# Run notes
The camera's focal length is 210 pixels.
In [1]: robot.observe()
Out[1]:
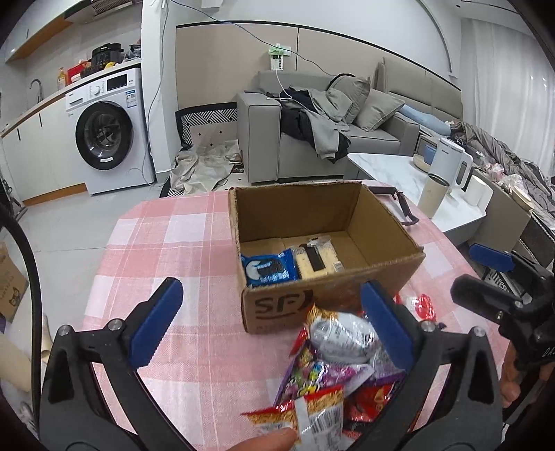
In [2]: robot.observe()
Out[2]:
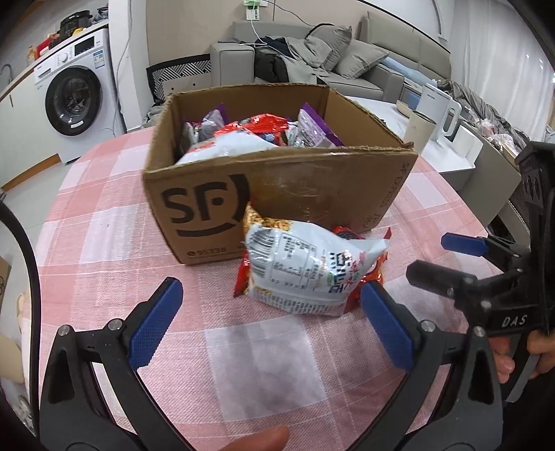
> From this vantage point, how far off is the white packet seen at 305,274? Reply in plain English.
About 5.5 inches from the camera.
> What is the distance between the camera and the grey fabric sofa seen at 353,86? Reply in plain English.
61.7 inches, roughly.
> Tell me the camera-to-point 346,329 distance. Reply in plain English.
7.4 inches from the camera.
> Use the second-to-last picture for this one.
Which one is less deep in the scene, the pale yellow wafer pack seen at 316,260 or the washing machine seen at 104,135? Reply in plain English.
The closer one is the pale yellow wafer pack.
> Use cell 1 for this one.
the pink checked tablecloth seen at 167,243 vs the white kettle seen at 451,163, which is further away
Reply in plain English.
My answer is the white kettle.
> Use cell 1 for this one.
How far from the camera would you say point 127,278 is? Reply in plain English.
That's 13.1 inches.
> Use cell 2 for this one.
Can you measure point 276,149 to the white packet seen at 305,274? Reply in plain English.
Close to 3.4 inches.
